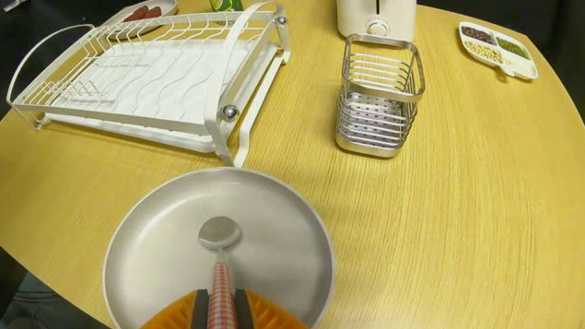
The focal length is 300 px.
**Question:** Point (362, 322) and point (200, 146): distance? [cm] Just the number.
**Answer:** 24

**Question:** nearer the camera? point (200, 146) or point (147, 233)
**Answer:** point (147, 233)

**Question:** What's the camera's distance to point (450, 173)? [cm] Just the number.
**Answer:** 27

